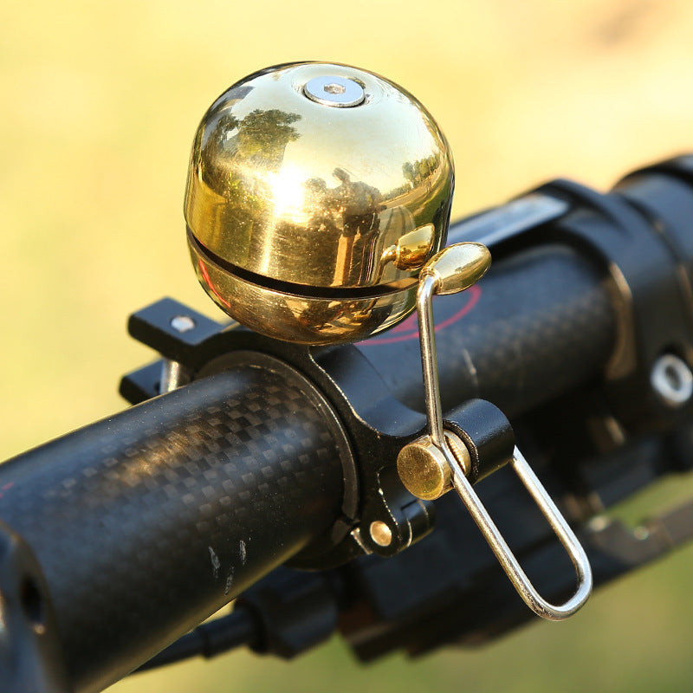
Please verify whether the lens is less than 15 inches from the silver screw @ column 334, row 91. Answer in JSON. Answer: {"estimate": true}
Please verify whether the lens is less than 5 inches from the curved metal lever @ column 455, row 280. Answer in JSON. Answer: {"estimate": false}
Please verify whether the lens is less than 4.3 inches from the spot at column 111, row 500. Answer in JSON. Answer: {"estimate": false}
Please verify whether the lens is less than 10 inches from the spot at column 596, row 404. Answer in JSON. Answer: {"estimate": false}
